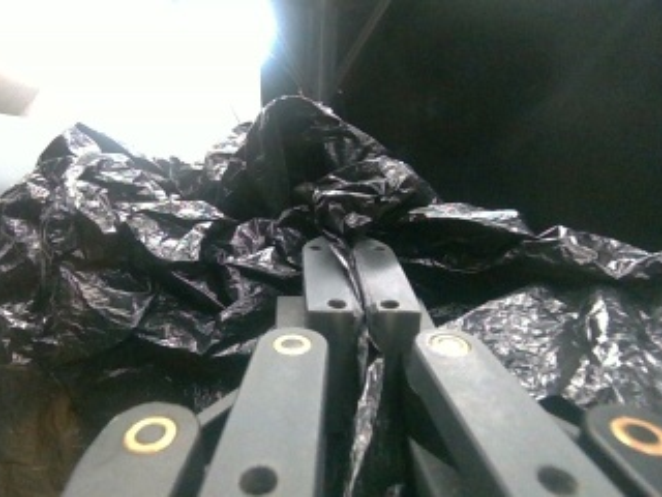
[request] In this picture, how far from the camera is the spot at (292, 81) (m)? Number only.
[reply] 1.63
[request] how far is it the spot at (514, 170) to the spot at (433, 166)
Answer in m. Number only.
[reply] 0.23
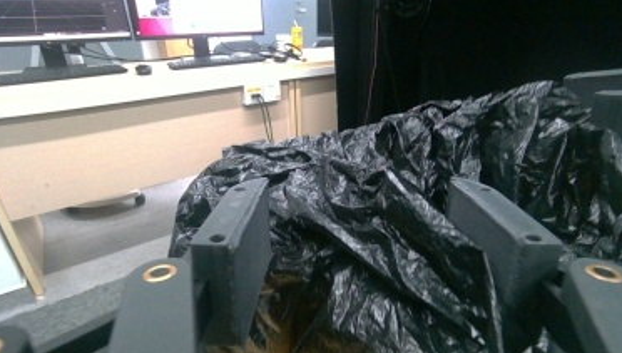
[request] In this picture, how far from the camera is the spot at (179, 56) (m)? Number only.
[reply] 1.76
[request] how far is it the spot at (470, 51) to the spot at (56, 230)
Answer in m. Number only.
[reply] 2.01
